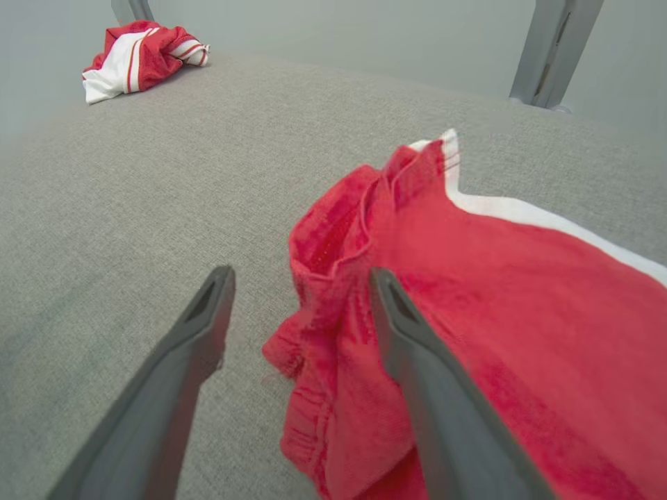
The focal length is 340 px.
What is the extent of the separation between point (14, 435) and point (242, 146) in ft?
0.833

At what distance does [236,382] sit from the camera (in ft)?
0.552

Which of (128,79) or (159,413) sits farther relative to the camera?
(128,79)

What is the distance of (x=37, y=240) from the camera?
249 millimetres

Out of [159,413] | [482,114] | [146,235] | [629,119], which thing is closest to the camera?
[159,413]

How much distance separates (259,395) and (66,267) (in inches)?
7.16

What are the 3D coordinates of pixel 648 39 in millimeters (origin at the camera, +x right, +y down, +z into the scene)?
(405, -271, 467)

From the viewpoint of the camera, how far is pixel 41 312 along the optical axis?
0.683 feet

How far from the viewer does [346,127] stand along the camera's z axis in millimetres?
305

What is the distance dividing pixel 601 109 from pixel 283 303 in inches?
23.84

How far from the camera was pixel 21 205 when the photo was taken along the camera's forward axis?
281 millimetres

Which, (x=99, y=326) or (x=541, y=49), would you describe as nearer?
(x=99, y=326)

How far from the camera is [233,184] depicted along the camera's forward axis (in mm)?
263

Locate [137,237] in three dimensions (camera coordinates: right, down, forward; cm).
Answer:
(-14.3, -0.9, 23.6)

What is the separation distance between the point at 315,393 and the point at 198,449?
0.073 metres

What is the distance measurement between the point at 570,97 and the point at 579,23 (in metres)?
0.104

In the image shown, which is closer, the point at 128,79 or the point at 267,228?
the point at 267,228

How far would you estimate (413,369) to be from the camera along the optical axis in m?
0.075

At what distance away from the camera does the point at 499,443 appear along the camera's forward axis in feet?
0.199

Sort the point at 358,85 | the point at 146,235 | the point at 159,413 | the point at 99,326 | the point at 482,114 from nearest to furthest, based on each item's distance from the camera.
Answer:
1. the point at 159,413
2. the point at 99,326
3. the point at 146,235
4. the point at 482,114
5. the point at 358,85

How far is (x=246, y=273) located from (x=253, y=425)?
0.283 feet

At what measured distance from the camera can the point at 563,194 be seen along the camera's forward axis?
0.233m

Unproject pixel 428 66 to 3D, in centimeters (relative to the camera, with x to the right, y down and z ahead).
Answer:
(16.7, -32.5, 62.7)
